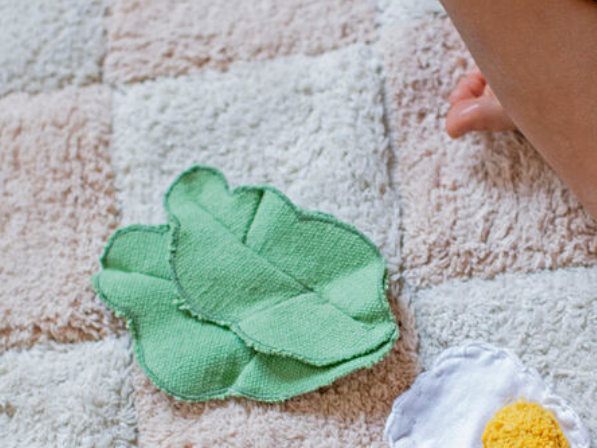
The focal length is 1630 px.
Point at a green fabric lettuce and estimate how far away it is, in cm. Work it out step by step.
Location: (245, 292)
Opposite edges: (103, 268), (393, 320)
Apparent span = sqrt((393 - 103)^2 + (320 - 268)^2) = 295 px
Real span: about 14.7 cm
Distance = focal length * real span / apparent span = 1630 * 14.7 / 295 = 81.2 cm
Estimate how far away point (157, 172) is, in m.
0.852
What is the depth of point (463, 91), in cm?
84.9
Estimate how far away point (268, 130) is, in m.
0.857
